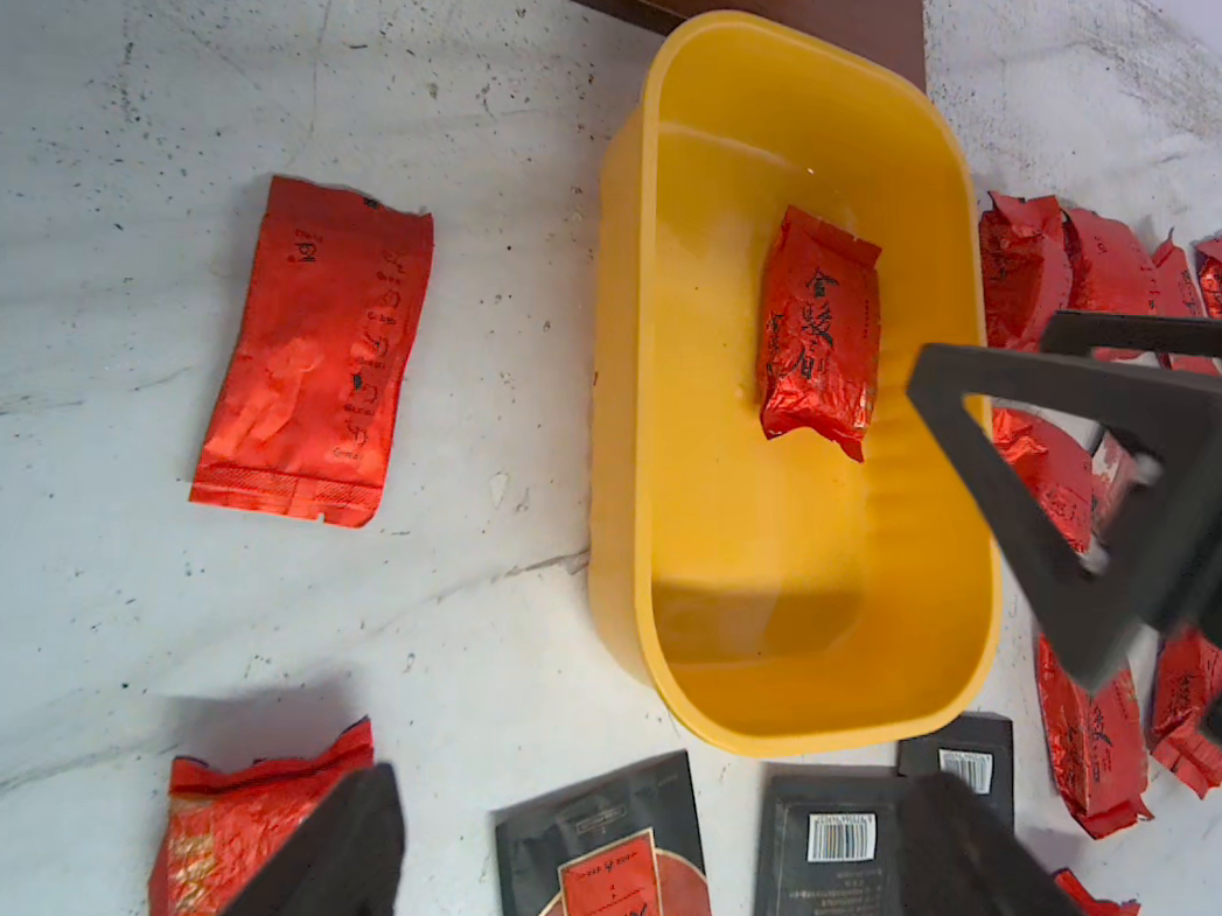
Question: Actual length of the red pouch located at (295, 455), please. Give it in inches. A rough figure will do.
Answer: 4 inches

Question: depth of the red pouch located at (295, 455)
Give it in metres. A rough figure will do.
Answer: 0.25 metres

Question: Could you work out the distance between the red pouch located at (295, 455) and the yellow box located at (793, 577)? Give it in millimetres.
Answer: 203 millimetres

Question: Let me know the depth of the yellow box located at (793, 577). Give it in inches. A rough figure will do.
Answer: 13 inches

